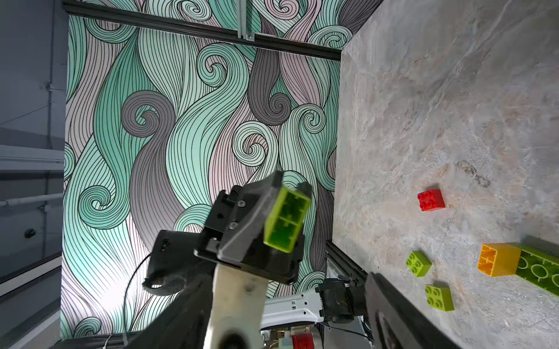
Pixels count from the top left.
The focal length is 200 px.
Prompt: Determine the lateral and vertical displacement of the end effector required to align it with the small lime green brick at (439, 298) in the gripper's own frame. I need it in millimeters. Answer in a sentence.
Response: In the gripper's frame, pointing the fingers straight at the small lime green brick at (439, 298) calls for a shift of 258 millimeters to the right and 237 millimeters down.

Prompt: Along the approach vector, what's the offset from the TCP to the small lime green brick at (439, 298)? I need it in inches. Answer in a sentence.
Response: Ignoring sideways offset, the small lime green brick at (439, 298) is ahead of the fingertips along the gripper's pointing direction by 5.7 inches.

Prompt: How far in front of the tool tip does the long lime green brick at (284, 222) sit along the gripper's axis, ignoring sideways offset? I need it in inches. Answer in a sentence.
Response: The approach-axis offset between the TCP and the long lime green brick at (284, 222) is 1.5 inches.

